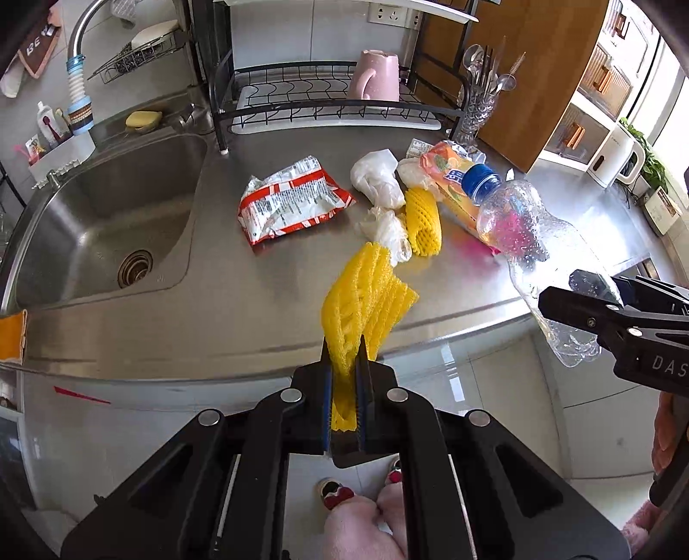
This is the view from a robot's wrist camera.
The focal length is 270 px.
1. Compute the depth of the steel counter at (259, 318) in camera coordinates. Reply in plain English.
In this image, the depth of the steel counter at (259, 318) is roughly 9.3 inches.
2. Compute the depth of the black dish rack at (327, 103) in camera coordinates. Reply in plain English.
In this image, the depth of the black dish rack at (327, 103) is roughly 12.4 inches.
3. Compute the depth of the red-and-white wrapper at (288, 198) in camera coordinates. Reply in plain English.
In this image, the depth of the red-and-white wrapper at (288, 198) is roughly 11.1 inches.
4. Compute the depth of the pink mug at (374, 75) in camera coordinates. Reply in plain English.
In this image, the depth of the pink mug at (374, 75) is roughly 13.0 inches.
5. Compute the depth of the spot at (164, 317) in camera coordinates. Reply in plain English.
In this image, the depth of the spot at (164, 317) is roughly 8.8 inches.
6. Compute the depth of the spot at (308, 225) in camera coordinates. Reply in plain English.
In this image, the depth of the spot at (308, 225) is roughly 11.1 inches.
